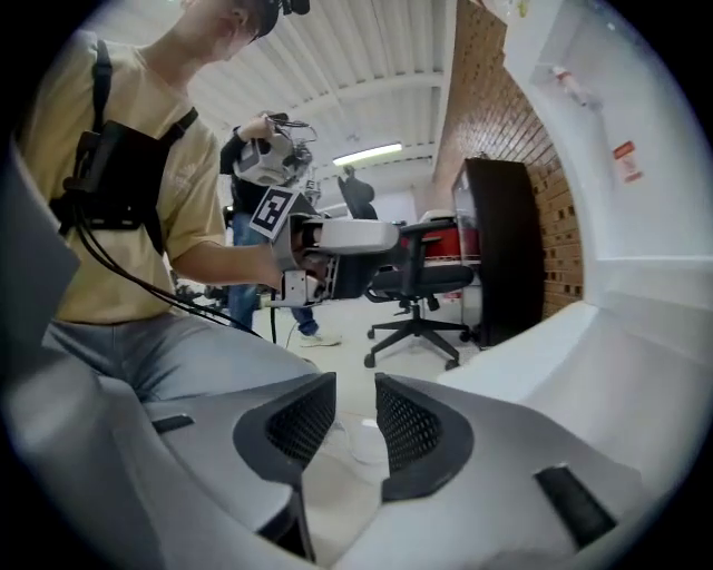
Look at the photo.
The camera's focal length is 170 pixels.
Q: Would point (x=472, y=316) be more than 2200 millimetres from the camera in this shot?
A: No
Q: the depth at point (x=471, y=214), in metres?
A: 0.796 metres
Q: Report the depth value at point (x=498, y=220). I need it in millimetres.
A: 700 millimetres
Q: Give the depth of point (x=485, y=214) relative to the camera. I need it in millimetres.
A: 717 millimetres
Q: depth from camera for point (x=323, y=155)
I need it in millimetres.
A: 2779 millimetres
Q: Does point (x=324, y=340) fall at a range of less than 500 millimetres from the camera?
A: No
